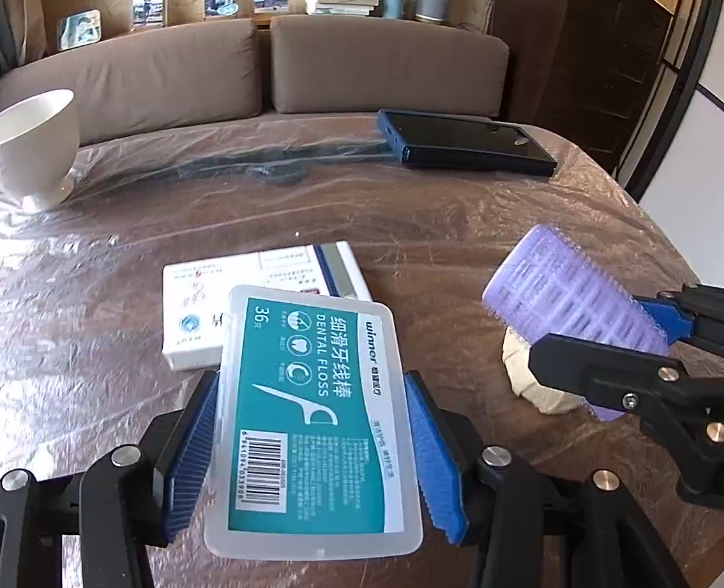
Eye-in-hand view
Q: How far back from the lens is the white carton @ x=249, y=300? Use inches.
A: 4.6 in
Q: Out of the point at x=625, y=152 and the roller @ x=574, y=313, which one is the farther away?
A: the point at x=625, y=152
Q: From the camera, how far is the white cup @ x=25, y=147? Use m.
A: 0.164 m
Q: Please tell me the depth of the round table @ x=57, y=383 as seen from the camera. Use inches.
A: 5.5 in
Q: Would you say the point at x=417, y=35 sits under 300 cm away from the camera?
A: yes
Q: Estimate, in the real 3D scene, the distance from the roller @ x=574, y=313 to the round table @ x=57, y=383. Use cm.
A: 21.7 cm
